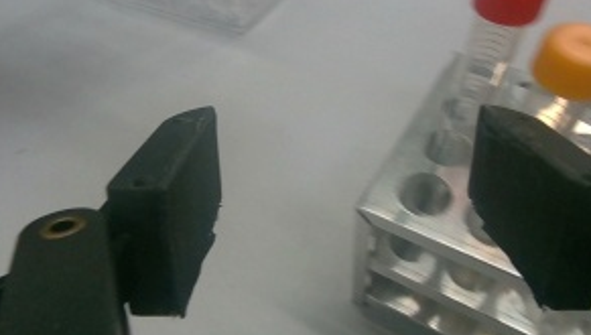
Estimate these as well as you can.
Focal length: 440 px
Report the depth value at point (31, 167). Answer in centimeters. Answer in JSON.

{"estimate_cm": 26.8}

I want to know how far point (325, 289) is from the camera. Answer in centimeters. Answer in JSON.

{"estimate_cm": 20.8}

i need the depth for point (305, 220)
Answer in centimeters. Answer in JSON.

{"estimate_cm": 23.3}

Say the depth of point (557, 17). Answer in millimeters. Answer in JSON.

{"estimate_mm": 341}

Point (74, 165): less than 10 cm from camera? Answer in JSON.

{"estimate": false}

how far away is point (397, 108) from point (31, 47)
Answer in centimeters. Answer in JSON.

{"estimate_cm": 28.9}

